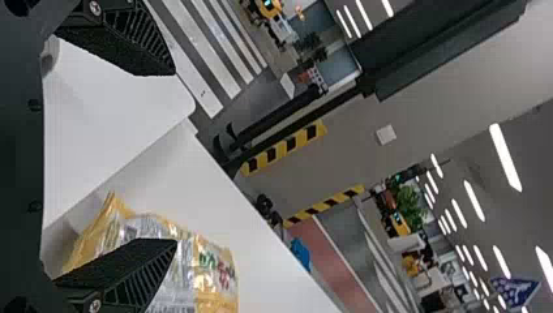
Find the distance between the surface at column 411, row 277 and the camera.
Roughly 895 cm from the viewpoint.
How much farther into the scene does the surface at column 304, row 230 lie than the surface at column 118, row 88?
It's 270 cm deeper.
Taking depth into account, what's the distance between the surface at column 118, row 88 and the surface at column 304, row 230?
Looks like 289 cm.
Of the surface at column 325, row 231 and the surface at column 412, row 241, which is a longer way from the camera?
The surface at column 412, row 241 is the farther one.
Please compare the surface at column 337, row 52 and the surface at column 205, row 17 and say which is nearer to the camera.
The surface at column 205, row 17 is closer.
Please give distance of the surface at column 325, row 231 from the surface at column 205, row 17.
approx 324 cm
